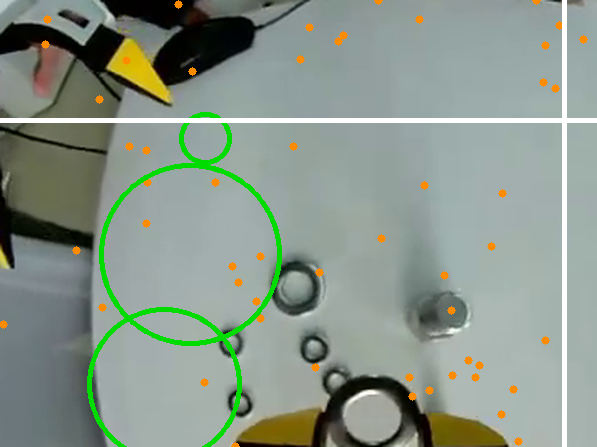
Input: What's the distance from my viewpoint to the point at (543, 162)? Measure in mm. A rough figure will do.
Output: 210mm
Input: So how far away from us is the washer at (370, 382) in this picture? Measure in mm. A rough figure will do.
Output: 114mm
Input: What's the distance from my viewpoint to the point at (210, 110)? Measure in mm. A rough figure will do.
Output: 286mm
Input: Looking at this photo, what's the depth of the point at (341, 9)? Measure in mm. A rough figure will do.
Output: 298mm
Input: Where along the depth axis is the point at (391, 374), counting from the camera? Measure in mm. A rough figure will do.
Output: 191mm
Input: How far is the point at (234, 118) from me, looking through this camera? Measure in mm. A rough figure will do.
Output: 277mm
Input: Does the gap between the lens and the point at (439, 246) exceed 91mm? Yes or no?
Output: yes
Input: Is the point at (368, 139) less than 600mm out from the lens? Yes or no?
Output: yes
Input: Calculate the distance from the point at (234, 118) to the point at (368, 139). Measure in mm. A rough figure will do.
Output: 112mm
